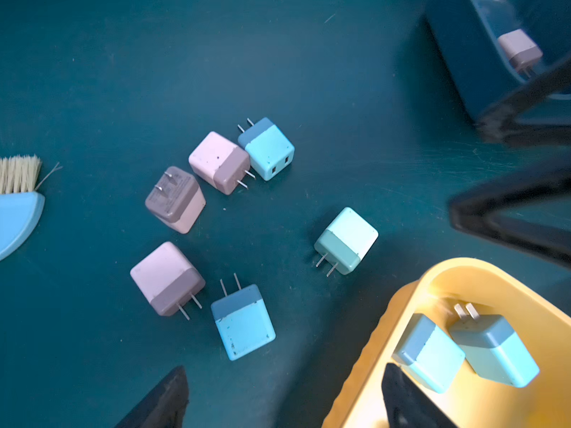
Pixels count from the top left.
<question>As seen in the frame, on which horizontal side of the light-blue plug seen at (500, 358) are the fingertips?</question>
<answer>left</answer>
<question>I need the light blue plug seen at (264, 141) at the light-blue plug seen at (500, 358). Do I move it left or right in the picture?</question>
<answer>right</answer>
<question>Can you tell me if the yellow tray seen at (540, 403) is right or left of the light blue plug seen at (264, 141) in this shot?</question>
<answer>right</answer>
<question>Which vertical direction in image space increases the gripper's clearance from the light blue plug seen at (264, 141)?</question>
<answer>down</answer>
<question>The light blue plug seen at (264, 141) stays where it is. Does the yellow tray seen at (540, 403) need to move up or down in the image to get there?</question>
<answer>up</answer>
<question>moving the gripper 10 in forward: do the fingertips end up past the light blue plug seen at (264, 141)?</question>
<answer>yes</answer>
